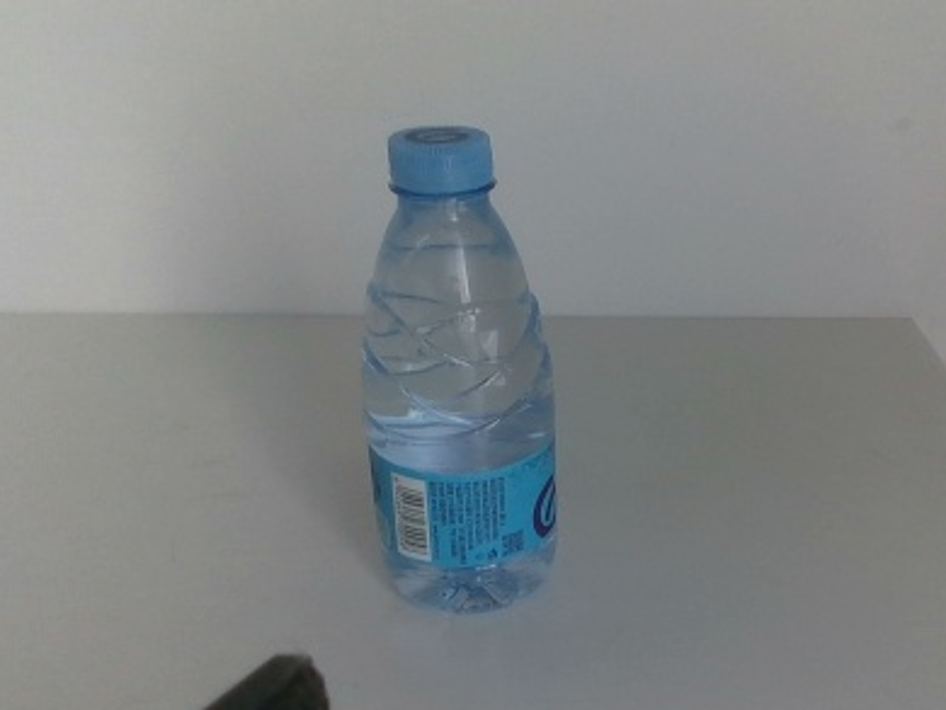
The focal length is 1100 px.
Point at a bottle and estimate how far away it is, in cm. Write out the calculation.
Location: (457, 362)
Edges: (445, 127), (469, 611)
Size in the image = sqrt((469 - 445)^2 + (611 - 127)^2) = 485 px
Physical size ≈ 16.6 cm
Depth = focal length * physical size / size in the image = 1100 * 16.6 / 485 = 37.6 cm
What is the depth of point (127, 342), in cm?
61.0
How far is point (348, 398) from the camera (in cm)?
56.5
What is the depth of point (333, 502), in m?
0.478
